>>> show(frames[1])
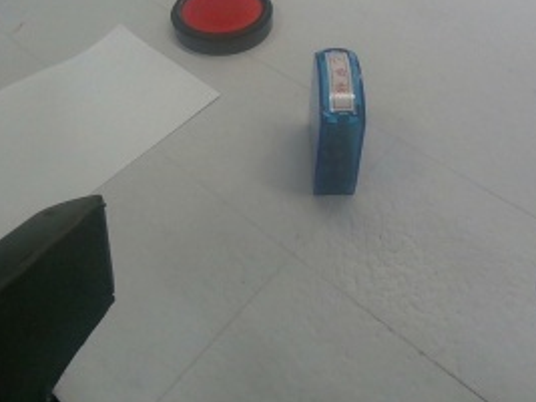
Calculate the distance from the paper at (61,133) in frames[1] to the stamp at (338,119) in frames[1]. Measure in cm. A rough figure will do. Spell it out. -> Seventeen centimetres
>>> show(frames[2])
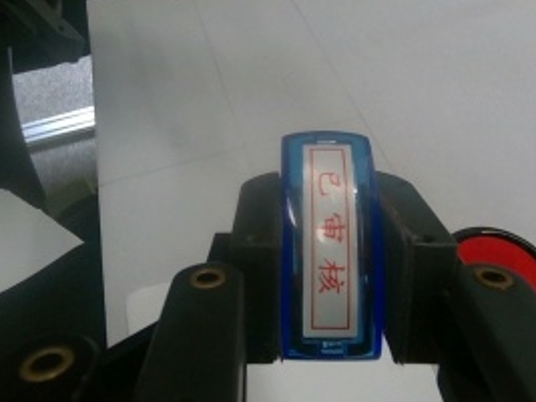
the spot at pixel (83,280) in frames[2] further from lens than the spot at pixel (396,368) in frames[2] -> Yes
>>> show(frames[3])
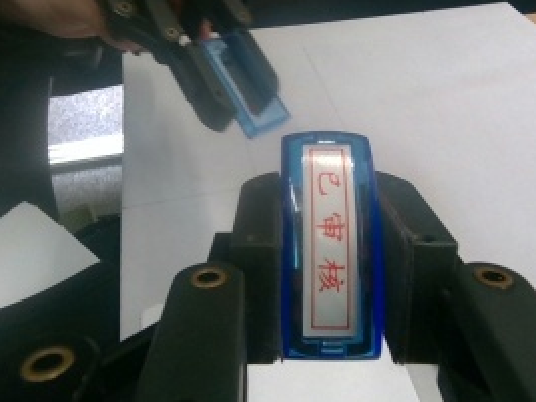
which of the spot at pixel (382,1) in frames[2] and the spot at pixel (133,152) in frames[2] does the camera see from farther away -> The spot at pixel (382,1) in frames[2]
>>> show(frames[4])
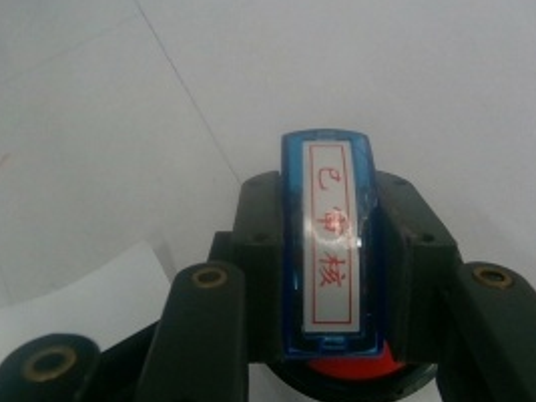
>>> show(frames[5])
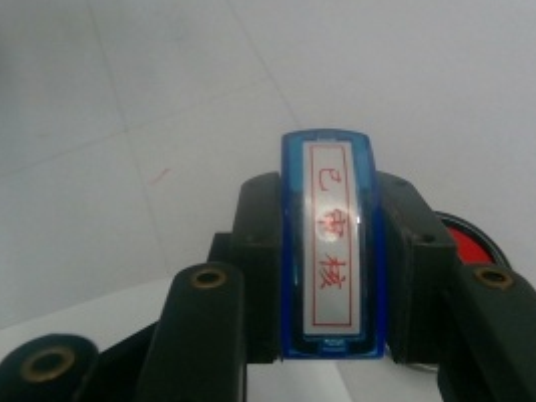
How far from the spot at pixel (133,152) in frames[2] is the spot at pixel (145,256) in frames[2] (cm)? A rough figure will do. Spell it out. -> Nine centimetres
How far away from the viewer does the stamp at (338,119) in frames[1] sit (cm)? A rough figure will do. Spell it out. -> Eighteen centimetres
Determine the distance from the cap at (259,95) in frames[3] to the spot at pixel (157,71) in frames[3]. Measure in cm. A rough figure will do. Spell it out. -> Twenty-eight centimetres
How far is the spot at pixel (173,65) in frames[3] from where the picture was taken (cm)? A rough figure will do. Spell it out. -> Twenty centimetres
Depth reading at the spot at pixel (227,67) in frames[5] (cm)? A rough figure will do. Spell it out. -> Twenty-seven centimetres
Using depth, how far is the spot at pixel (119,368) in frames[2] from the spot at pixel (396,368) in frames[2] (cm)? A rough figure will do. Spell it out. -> Nineteen centimetres
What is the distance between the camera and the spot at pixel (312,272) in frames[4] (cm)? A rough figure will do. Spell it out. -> Eight centimetres
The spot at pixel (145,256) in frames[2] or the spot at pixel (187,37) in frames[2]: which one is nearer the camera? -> The spot at pixel (145,256) in frames[2]
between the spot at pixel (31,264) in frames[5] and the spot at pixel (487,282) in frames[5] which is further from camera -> The spot at pixel (31,264) in frames[5]
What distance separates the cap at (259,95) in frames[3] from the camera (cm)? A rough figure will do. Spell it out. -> Twenty-two centimetres
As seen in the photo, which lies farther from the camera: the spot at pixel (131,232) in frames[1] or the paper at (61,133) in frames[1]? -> The paper at (61,133) in frames[1]
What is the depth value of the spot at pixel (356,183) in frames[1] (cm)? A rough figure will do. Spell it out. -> Twenty-two centimetres
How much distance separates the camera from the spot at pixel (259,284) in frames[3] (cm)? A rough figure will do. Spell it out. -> Seven centimetres
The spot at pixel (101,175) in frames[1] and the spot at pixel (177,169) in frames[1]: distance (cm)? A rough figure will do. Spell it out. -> Four centimetres
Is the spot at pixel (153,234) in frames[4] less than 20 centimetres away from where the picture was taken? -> Yes
